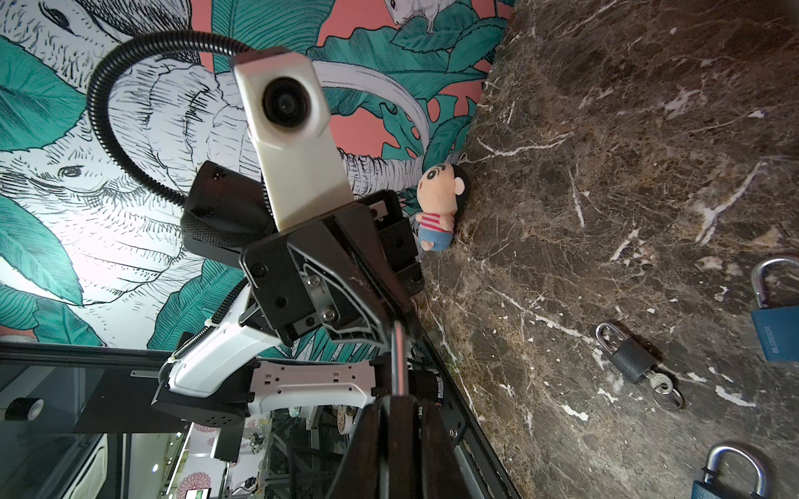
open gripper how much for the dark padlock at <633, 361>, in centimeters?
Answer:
3.0 cm
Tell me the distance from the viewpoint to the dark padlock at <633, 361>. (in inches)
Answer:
10.7 in
